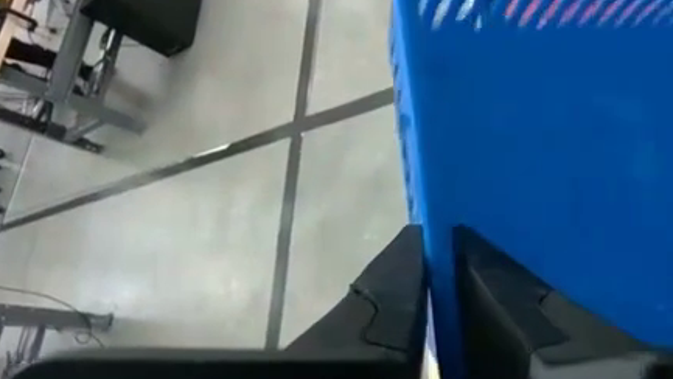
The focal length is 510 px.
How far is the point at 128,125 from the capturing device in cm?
322.8

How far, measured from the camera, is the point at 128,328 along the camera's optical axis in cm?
260.6

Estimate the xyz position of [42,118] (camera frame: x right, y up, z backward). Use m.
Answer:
(-1.885, 0.464, -3.460)

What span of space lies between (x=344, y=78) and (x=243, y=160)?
642 mm

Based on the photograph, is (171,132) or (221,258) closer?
(221,258)

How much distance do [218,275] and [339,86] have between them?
0.952 m

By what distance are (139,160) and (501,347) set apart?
3263 millimetres

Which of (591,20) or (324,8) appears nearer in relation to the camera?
(591,20)

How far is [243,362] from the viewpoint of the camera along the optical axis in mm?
35

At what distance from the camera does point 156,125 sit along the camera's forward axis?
3110 millimetres

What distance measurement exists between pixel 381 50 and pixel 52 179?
124.65 inches

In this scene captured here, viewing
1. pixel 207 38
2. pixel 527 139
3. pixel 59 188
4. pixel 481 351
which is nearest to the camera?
pixel 481 351

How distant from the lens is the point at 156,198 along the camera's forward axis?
2828mm

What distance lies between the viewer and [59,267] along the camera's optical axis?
11.200ft

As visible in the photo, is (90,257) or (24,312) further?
(90,257)

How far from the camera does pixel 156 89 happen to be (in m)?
3.261

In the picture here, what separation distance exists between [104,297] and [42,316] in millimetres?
301

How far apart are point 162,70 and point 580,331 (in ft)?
11.473

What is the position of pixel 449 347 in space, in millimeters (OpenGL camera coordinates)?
(21, -29, -91)

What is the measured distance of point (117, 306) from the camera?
2747 mm

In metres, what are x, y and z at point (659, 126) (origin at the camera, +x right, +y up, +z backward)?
(0.141, 0.027, -0.204)

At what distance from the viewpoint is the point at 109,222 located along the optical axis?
10.241 ft

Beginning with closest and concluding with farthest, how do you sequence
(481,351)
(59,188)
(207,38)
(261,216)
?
(481,351) < (261,216) < (207,38) < (59,188)
